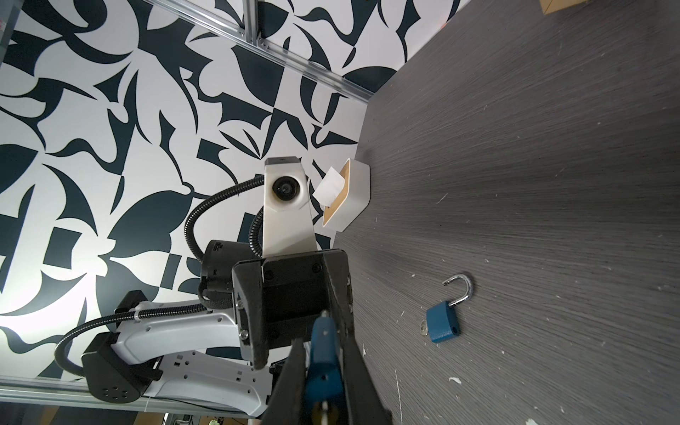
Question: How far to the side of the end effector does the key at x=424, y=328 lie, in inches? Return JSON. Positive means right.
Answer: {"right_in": 5.3}

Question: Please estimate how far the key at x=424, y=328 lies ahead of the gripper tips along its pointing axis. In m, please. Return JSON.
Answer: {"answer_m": 0.157}

